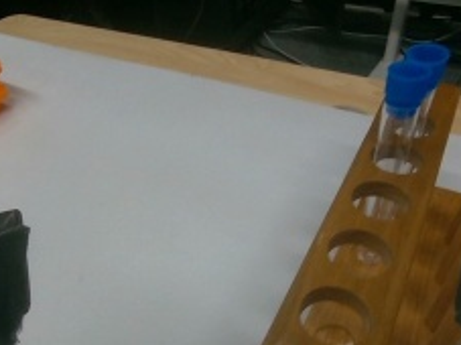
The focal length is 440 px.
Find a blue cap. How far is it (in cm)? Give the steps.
Pixel: (407, 86)
Endpoints: (402, 116), (411, 62)
Apparent size = sqrt((411 - 402)**2 + (116 - 62)**2) = 55 px
Real size ~ 2.2 cm
Depth = focal length * real size / apparent size = 440 * 2.2 / 55 = 17.6 cm
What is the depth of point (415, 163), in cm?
20.0
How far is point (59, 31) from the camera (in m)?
0.62
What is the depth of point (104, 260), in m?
0.28
